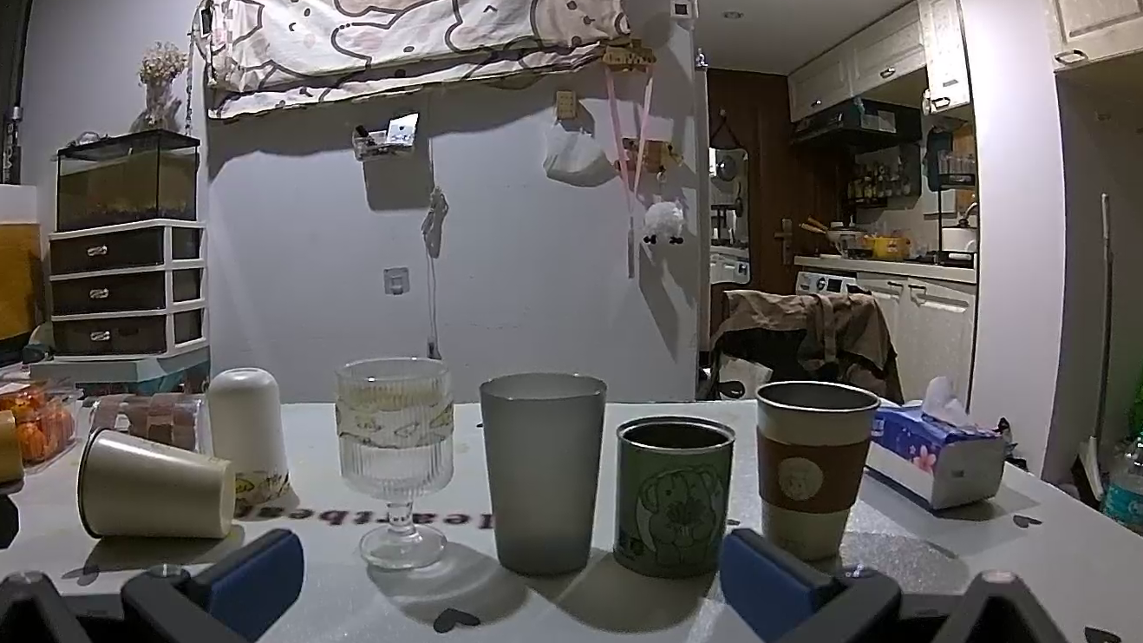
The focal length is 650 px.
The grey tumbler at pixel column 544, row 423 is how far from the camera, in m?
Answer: 0.351
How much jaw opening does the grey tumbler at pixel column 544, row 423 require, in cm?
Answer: 6.3
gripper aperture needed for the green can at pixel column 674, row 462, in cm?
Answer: 6.7
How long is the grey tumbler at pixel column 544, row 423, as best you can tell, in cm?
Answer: 12.3
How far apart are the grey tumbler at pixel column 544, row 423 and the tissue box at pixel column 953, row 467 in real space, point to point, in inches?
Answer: 12.5
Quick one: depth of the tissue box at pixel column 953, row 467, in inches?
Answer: 15.7
